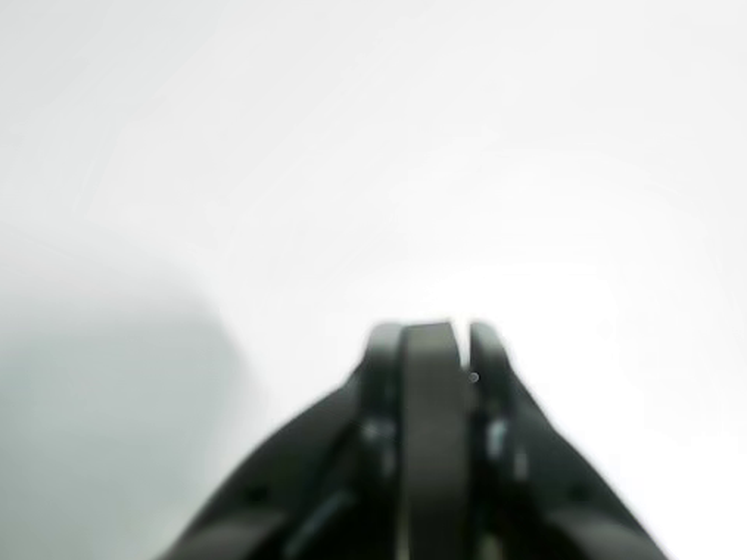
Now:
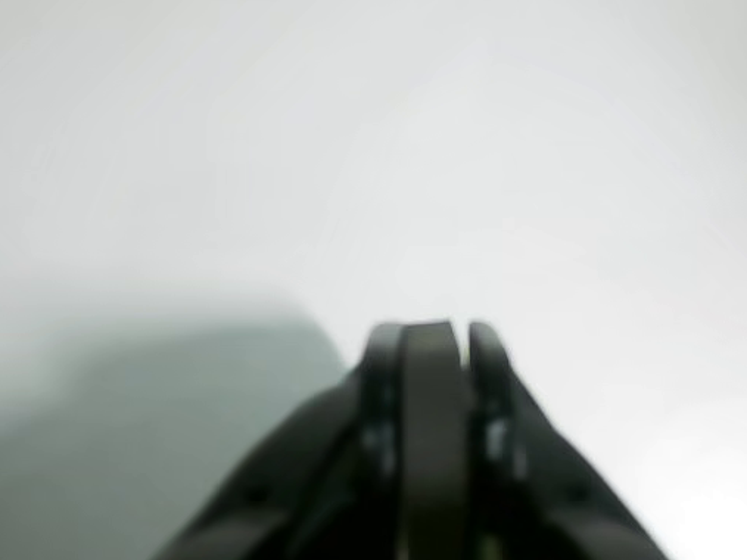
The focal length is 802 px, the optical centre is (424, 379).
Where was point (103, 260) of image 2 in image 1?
hidden
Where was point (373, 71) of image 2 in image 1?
[519, 325]
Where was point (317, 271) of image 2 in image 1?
hidden
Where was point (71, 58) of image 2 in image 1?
[278, 293]
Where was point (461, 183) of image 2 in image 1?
[584, 425]
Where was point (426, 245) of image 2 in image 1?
hidden
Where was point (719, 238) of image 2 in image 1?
out of view
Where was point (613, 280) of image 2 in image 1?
[705, 520]
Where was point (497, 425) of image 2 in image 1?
on the gripper
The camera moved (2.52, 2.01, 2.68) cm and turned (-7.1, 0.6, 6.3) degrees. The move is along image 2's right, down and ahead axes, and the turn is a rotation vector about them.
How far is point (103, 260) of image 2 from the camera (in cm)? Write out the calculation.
Same point in image 1: hidden, so can't triangulate
Depth by eye ~ 13.5 cm
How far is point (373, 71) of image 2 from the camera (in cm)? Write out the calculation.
Same point in image 1: (519, 325)
Lens distortion: small
Without the rotation = (519, 325) rotated by (7.1, -0.6, -6.3) degrees = (500, 214)
Disparity in y = 214 - 71 = 143 px
Pixels from centre = 214 - 379 = -165 px
Depth = (focal length * move down - pixels from centre * move ahead) / disparity = (802 * 2.01 - (-165) * 2.68) / 143 = (1612.02 - (-442.2)) / 143 = 2054.22 / 143 = 14.4 cm
